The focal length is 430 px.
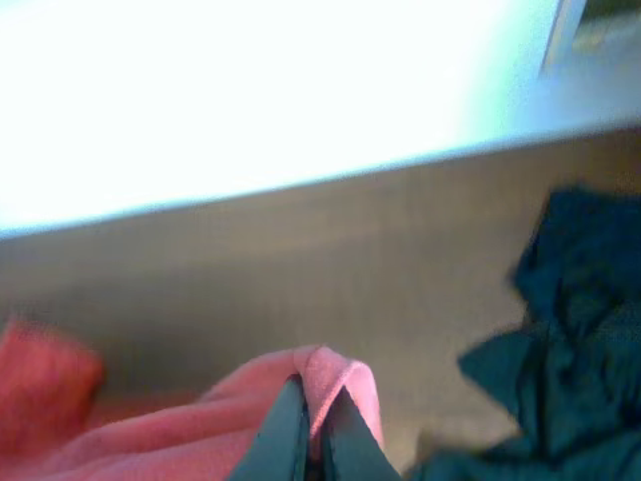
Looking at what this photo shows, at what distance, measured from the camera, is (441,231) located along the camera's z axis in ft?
2.13

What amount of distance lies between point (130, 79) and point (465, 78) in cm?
47.1

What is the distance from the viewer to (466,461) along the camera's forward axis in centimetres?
46.0

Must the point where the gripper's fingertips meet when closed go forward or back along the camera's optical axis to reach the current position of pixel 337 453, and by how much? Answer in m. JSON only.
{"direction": "back", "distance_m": 0.034}

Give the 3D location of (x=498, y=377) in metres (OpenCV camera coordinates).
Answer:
(0.207, 0.159, 0.507)

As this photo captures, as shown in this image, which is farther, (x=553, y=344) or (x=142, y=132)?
(x=142, y=132)

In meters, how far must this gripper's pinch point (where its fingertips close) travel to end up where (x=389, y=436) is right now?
0.45

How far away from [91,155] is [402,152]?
19.76 inches

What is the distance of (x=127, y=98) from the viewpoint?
1.964 feet

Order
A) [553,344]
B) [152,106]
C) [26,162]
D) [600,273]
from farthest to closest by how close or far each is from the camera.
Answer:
1. [26,162]
2. [152,106]
3. [600,273]
4. [553,344]

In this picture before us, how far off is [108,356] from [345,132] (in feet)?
1.58

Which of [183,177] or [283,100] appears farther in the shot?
[183,177]

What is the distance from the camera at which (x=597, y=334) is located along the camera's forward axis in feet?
1.60

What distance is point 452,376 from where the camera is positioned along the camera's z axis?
523 millimetres

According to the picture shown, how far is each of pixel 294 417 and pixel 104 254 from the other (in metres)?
0.74

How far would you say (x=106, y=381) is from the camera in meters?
0.58

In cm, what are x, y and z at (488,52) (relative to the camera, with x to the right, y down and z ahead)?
(23.2, -26.0, 60.2)

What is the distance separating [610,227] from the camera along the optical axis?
598 millimetres

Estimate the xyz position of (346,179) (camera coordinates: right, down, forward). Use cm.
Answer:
(4.4, -10.3, 74.1)

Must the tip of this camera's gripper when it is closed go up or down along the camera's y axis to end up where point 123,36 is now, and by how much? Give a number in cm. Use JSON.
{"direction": "up", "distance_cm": 28.9}

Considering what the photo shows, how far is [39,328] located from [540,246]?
0.75 meters

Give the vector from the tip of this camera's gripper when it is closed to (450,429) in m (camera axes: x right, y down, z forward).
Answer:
(0.148, 0.178, 0.394)

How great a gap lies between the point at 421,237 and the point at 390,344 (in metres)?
0.18

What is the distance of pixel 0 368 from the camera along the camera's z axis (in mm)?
586

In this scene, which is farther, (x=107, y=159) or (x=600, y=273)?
(x=107, y=159)

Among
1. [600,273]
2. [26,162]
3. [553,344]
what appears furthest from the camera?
[26,162]

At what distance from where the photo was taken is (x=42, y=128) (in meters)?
0.62
